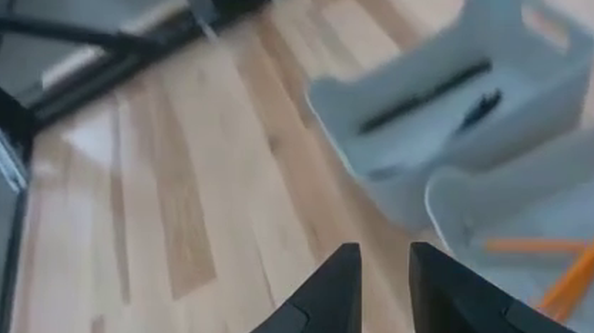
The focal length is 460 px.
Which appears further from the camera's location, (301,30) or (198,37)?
(198,37)

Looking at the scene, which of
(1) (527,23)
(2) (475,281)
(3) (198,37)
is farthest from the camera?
(3) (198,37)

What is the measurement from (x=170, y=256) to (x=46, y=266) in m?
0.17

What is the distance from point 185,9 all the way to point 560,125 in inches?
23.04

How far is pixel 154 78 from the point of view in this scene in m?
0.68

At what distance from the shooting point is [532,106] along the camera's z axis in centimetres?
31.5

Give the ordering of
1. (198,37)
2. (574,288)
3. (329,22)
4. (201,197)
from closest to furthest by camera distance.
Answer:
(574,288) → (201,197) → (329,22) → (198,37)

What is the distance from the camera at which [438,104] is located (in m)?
0.42

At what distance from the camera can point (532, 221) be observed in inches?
12.50

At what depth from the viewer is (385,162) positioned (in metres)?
0.41

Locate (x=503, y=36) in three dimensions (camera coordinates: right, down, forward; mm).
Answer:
(191, -120, 414)

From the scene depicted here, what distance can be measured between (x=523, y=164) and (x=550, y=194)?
44 mm

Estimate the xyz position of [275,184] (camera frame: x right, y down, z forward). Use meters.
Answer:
(-0.020, 0.018, 0.456)

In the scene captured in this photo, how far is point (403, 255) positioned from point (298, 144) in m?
0.17

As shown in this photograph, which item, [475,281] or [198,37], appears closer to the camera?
[475,281]

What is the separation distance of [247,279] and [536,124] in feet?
0.88

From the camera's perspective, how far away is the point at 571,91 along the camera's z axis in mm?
327

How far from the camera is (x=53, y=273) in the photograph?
517mm

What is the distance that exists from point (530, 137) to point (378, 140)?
0.14 m

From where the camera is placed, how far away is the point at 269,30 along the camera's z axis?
63.3cm

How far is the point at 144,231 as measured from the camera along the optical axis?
495mm

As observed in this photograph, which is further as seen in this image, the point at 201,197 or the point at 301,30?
the point at 301,30

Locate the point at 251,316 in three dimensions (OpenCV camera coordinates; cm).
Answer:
(-3.6, 12.2, 37.7)
